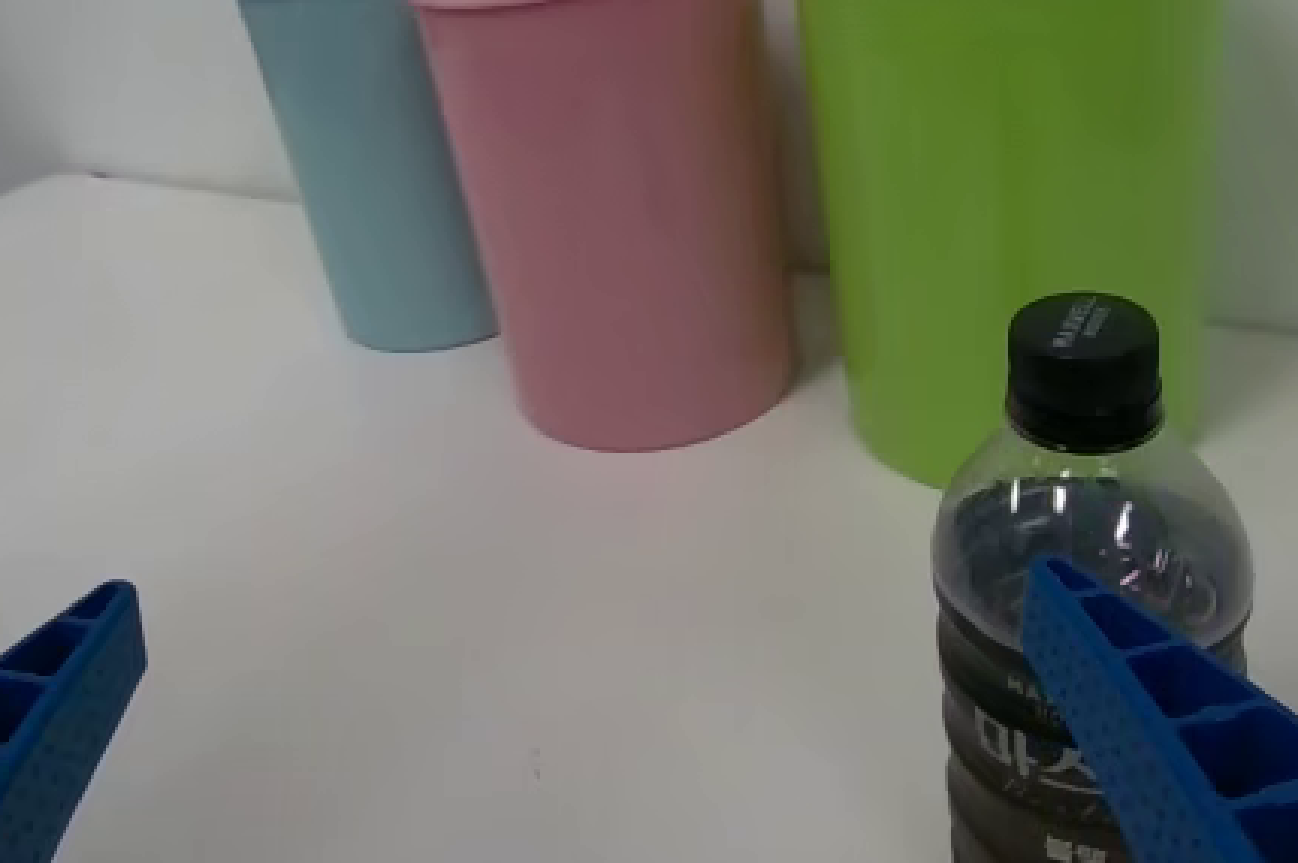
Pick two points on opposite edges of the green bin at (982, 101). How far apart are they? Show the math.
Physical size ≈ 14.2 cm
Edge pixels: (822, 200), (1211, 148)
Size in pixels = √((1211 − 822)² + (200 − 148)²) = 392 px
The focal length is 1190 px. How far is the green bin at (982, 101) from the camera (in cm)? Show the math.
Distance from the camera = focal length × physical size / size in pixels = 1190 × 14.2 / 392 = 43.1 cm
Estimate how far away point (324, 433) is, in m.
0.629
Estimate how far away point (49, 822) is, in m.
0.114
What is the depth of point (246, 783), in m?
0.416
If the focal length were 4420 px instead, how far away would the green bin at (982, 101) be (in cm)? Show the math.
Distance from the camera = focal length × physical size / size in pixels = 4420 × 14.2 / 392 = 160.1 cm
